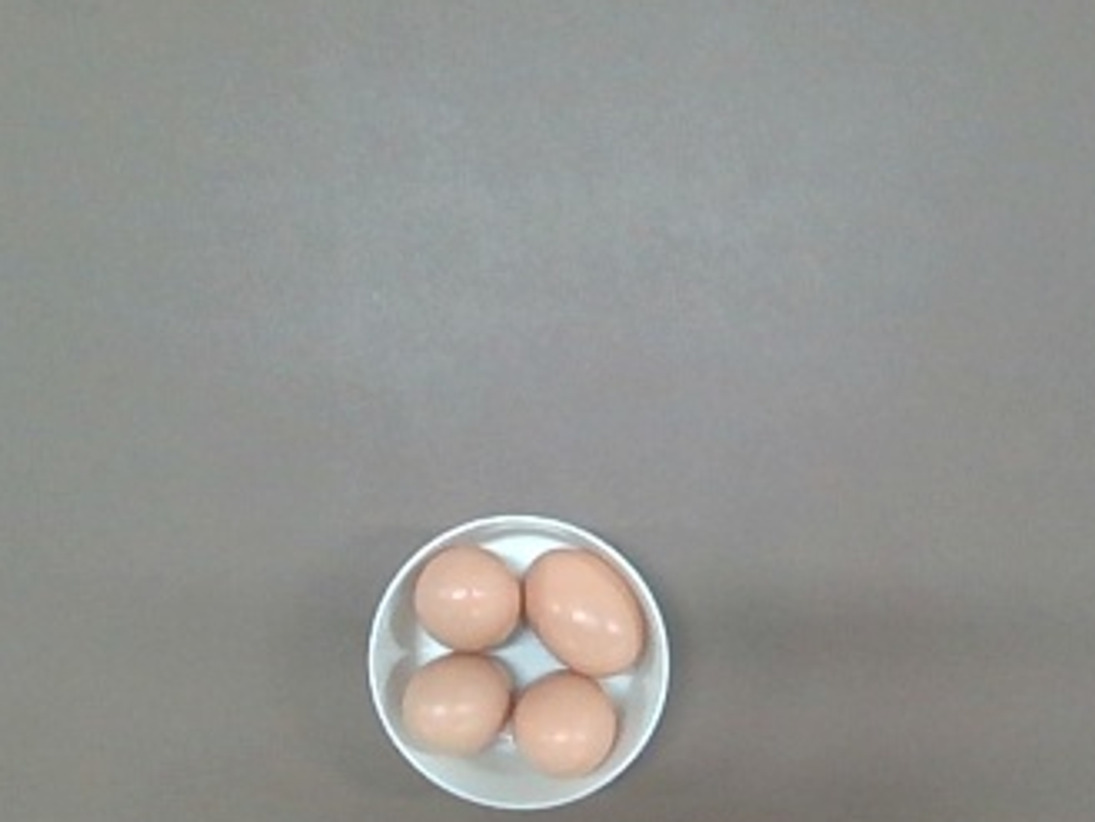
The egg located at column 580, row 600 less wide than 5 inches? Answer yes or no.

Yes.

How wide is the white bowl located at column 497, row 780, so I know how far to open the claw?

About 4.7 inches.

